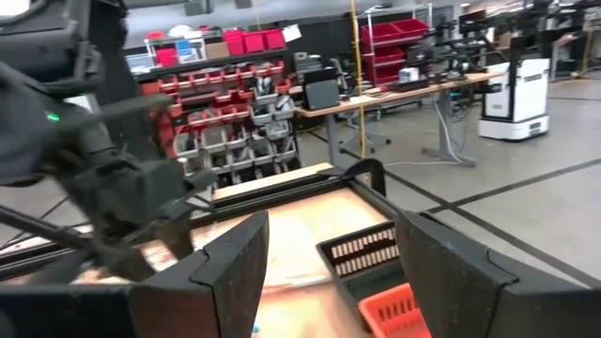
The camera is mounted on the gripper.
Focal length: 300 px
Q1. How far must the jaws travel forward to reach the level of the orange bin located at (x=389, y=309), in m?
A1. 0.112 meters along the approach axis.

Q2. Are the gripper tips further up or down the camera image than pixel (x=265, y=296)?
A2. In the camera image, the gripper tips appear further up.

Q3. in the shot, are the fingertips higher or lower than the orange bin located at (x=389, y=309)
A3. The fingertips are higher in the shot.

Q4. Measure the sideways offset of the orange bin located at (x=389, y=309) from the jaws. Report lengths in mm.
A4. Roughly 66 millimeters right for the orange bin located at (x=389, y=309).

